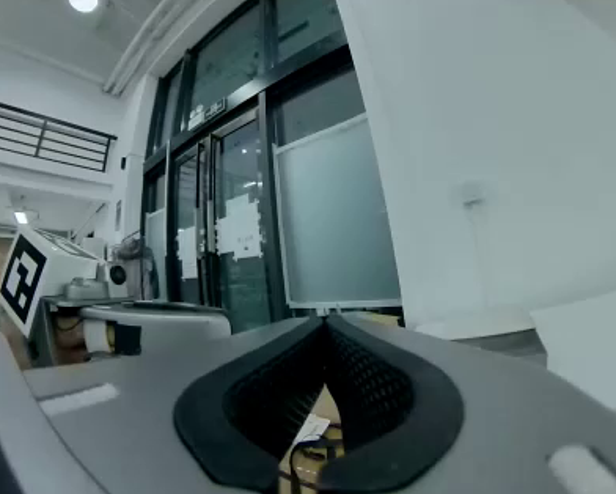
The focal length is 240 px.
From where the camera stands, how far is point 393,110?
3.311ft

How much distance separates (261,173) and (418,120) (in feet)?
4.11

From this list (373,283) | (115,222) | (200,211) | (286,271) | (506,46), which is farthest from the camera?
(115,222)

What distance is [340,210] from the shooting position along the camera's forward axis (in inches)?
61.47

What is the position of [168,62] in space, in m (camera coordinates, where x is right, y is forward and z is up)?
(-2.595, 3.141, 3.169)

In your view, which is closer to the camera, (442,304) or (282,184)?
(442,304)

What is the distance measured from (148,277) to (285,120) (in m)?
2.39

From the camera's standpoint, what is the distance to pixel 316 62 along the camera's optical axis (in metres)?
1.56

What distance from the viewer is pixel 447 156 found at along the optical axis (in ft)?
2.95

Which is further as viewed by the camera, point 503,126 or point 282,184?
point 282,184

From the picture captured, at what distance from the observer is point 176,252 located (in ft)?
8.61

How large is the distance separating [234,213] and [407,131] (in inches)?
62.56

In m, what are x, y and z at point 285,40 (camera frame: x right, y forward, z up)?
(-0.281, 1.943, 2.174)

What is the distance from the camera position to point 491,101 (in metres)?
0.76

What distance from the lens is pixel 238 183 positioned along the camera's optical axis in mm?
2070

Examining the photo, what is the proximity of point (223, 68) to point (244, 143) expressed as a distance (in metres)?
1.51

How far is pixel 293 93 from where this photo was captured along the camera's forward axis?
181.8 cm

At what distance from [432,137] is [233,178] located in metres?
1.75

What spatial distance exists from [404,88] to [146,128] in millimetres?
4153

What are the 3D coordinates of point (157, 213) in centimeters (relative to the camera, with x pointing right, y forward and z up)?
(-203.7, 293.6, 39.2)

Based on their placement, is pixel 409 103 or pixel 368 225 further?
pixel 368 225

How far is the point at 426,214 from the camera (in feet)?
3.17

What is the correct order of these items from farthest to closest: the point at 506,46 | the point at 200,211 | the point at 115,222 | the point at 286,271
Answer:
1. the point at 115,222
2. the point at 200,211
3. the point at 286,271
4. the point at 506,46
